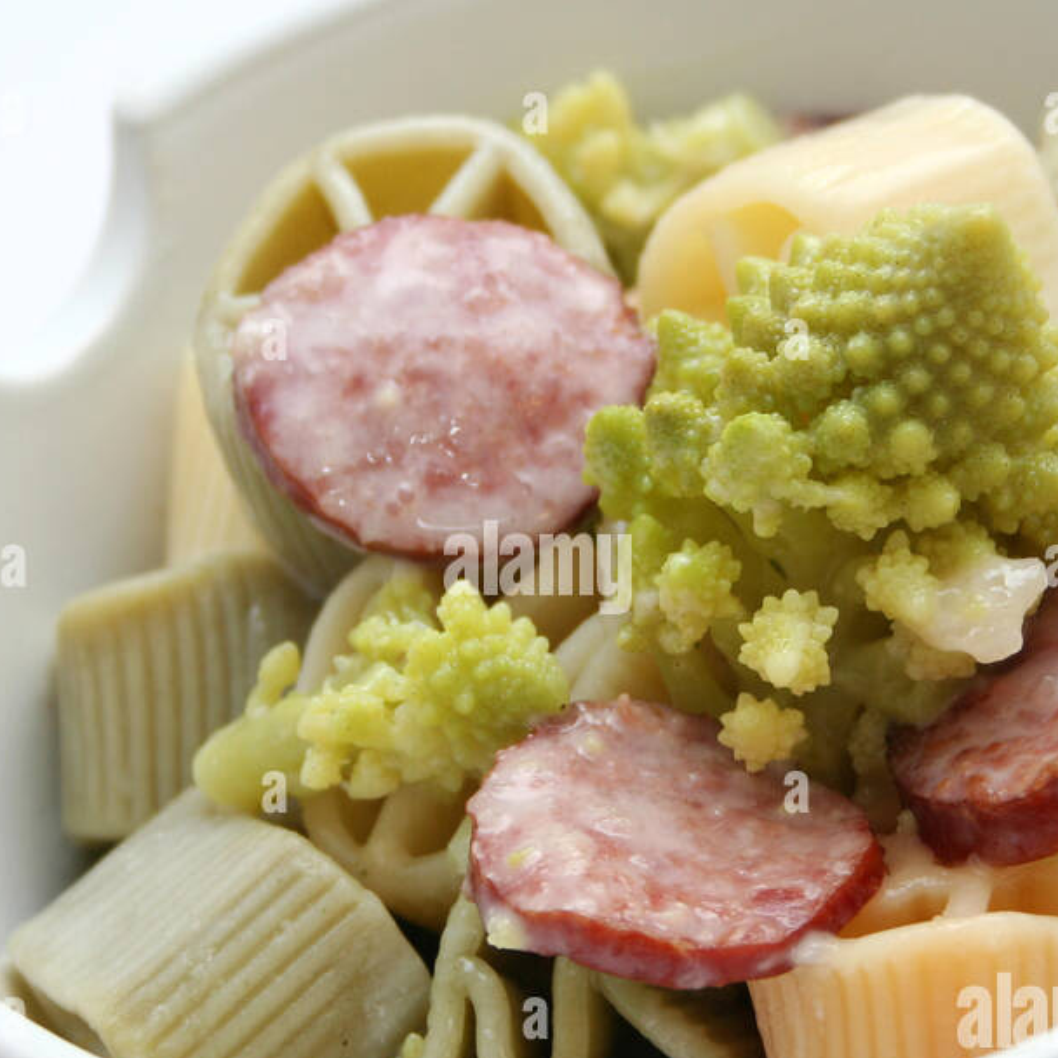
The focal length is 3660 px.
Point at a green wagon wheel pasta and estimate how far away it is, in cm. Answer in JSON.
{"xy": [333, 209], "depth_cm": 28.9}
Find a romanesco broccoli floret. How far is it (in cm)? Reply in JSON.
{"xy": [857, 472], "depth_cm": 23.8}
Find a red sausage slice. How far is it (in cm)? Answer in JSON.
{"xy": [658, 850], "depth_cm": 23.8}
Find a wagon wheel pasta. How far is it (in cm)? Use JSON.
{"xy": [987, 952], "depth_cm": 23.0}
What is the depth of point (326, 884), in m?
0.255
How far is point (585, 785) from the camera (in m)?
0.241
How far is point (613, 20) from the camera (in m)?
0.306
